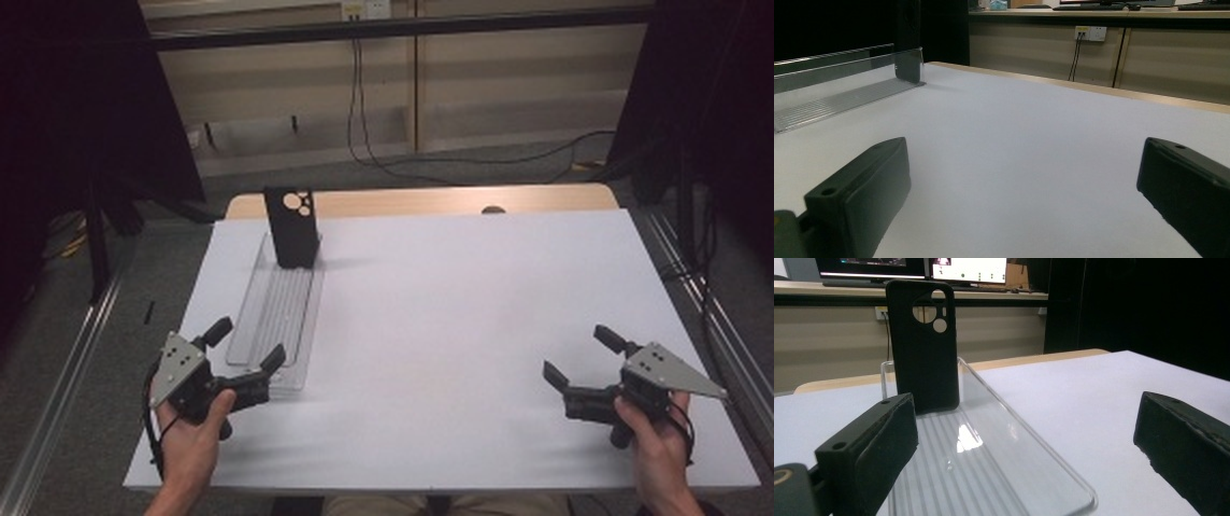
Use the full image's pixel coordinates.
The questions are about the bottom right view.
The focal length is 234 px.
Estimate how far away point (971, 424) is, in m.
0.300
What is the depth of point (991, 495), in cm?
20.8
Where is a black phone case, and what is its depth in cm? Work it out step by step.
Location: (923, 343)
Edges: (919, 281), (929, 411)
Apparent span = √((929 - 919)² + (411 - 281)²) = 130 px
Real span ≈ 16.4 cm
Distance from the camera = focal length · real span / apparent span = 234 · 16.4 / 130 = 29.5 cm
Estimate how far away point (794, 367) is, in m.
1.171
